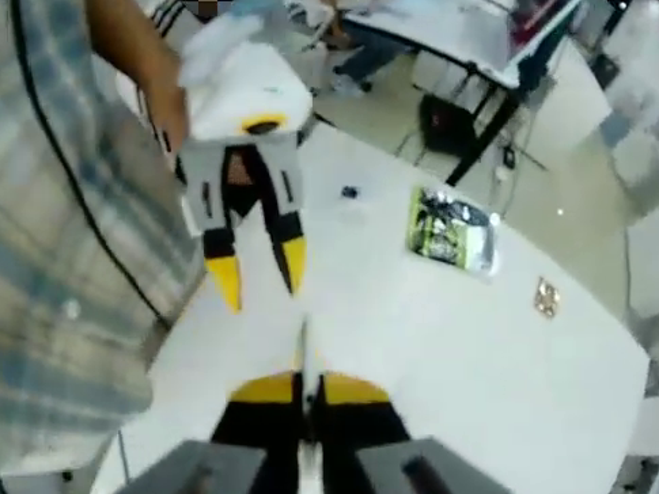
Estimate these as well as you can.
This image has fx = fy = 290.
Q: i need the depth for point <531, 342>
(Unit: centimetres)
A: 34.6 cm
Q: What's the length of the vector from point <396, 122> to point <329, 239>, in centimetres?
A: 135.2 cm
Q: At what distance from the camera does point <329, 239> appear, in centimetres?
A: 36.3 cm
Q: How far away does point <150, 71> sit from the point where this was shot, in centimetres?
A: 16.9 cm
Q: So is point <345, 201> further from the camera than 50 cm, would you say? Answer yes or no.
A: no
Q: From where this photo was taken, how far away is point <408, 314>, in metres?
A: 0.341 m
